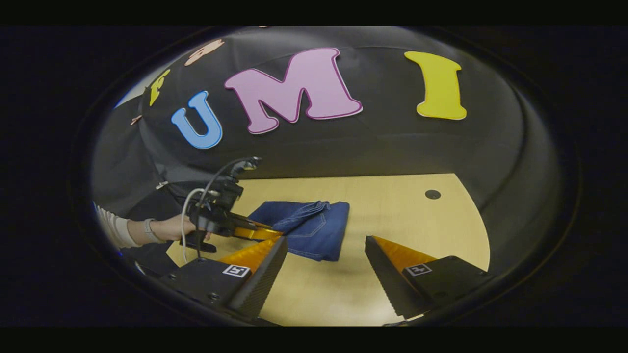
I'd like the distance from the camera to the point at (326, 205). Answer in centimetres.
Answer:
40 centimetres
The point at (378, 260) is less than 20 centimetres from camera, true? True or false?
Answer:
True
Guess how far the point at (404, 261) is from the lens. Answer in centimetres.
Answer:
8 centimetres
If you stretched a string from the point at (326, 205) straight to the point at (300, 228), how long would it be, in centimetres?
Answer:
10 centimetres
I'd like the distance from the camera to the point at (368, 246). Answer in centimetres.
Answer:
14 centimetres
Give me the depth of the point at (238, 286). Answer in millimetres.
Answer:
52 millimetres
